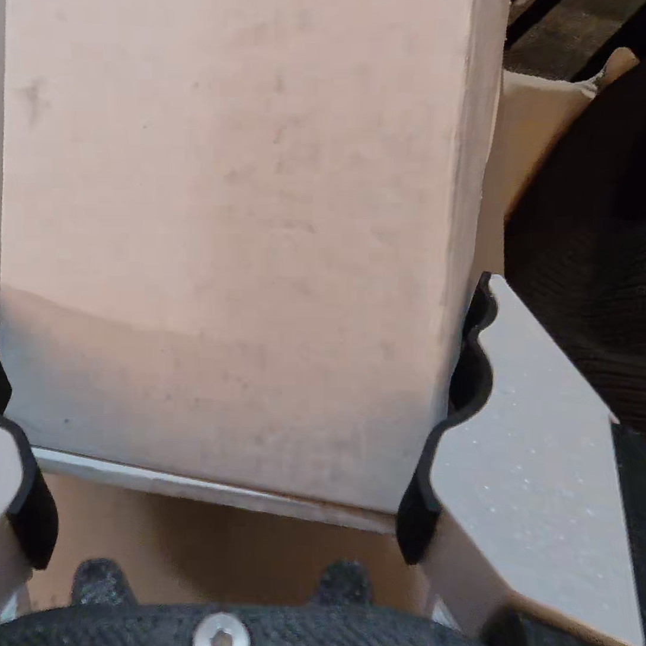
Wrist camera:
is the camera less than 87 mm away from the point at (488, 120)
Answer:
No.
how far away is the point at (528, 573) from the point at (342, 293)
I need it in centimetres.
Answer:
5.3 cm.
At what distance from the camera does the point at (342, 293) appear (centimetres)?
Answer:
9.8 cm.
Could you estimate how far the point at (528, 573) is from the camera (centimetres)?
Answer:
6.7 cm.
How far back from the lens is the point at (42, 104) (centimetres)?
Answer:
10.2 cm.
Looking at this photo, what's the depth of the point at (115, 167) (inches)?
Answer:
4.0 in.
